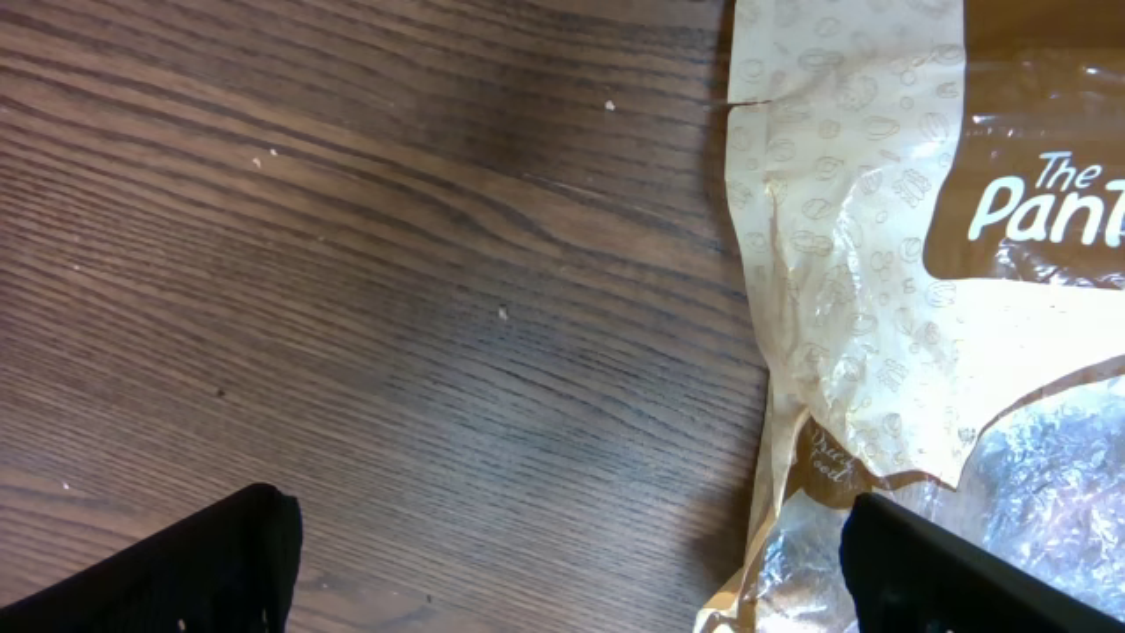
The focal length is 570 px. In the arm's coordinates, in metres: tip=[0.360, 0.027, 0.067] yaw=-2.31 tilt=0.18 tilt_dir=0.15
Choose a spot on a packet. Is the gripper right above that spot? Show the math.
Packet: pixel (927, 122)
Where the gripper would land: (595, 348)
Gap right in the image ≈ 0.065 m
Gap up in the image ≈ 0.064 m
Image right, in the arm's axes = (cos(yaw), sin(yaw)) = (cos(-2.31), sin(-2.31)) = (-0.674, -0.739)
Image up, in the arm's axes = (-sin(yaw), cos(yaw)) = (0.739, -0.674)
Move = gap right × image right + gap up × image up = 0.065 × (-0.674, -0.739) + 0.064 × (0.739, -0.674) = (0.003, -0.091) m
Goal = tip + move = (0.360, 0.027) + (0.003, -0.091) = (0.363, -0.064) m
Distance to move = √(0.003² + (-0.091)²) = 0.091 m
Lined up (within 0.02 m)? 0.091 ≥ 0.02, so no
